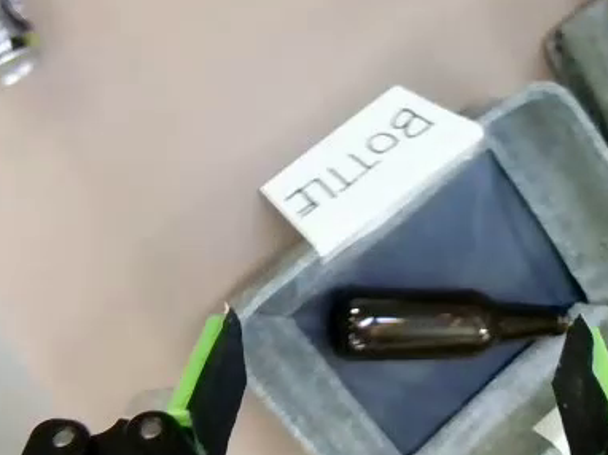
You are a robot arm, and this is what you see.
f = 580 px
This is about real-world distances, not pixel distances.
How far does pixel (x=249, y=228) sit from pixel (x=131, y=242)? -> 8.7 cm
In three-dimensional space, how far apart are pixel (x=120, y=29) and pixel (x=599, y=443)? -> 40.0 cm
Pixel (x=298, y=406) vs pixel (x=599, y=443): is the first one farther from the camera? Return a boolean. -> True
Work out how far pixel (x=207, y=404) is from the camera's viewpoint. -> 12.0 cm
